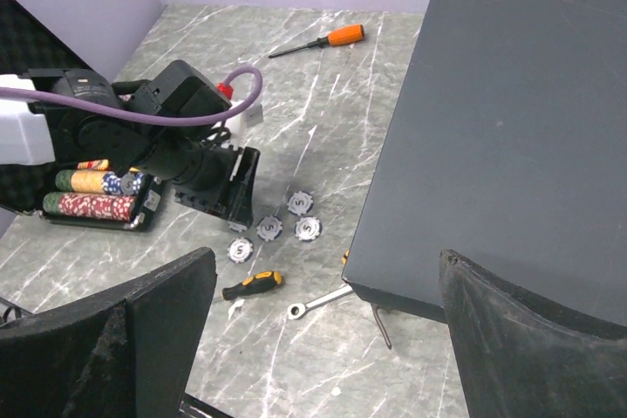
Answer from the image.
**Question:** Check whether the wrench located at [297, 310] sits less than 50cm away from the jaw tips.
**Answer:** yep

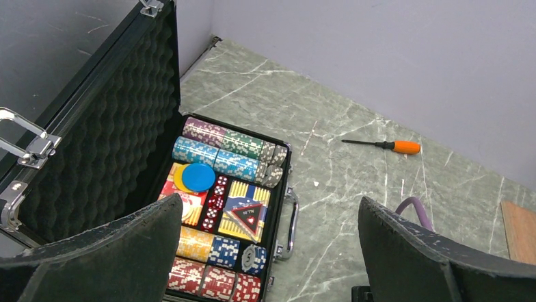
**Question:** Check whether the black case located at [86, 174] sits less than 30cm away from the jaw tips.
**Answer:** yep

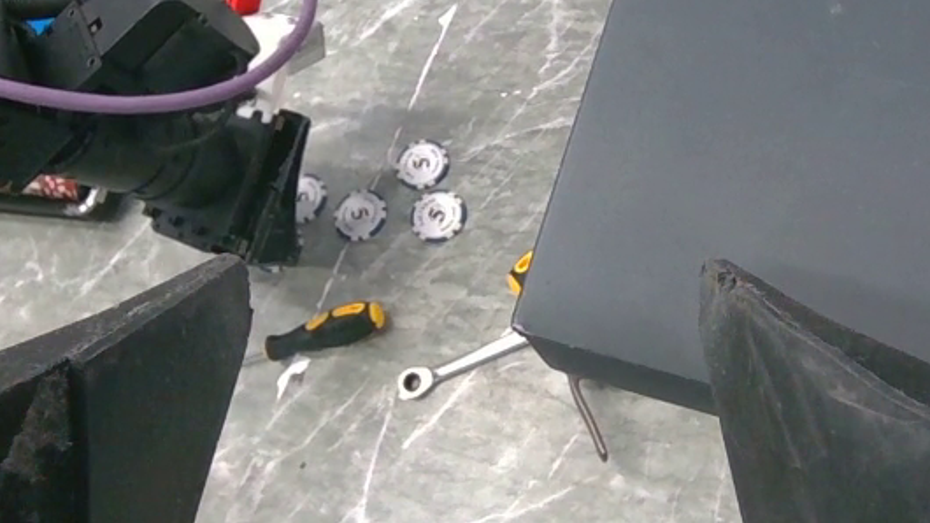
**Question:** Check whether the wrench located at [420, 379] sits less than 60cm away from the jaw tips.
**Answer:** yep

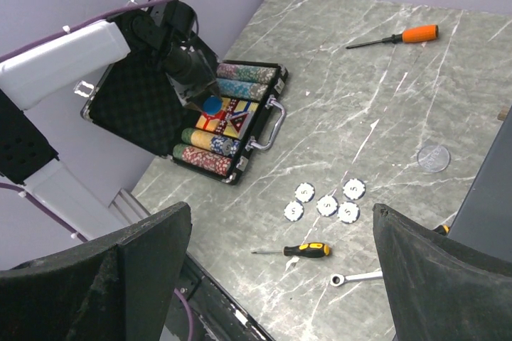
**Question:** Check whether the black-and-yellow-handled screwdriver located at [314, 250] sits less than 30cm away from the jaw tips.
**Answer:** nope

